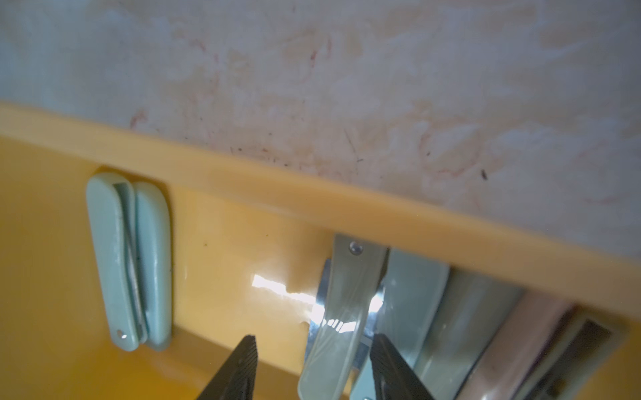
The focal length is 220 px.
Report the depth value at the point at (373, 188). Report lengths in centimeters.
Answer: 9.4
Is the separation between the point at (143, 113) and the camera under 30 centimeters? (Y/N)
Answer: Y
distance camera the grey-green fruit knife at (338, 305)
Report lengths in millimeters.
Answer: 94
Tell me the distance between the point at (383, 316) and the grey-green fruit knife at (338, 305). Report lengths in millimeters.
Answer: 18
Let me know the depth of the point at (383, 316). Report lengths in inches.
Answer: 3.6
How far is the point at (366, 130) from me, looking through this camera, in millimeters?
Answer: 89
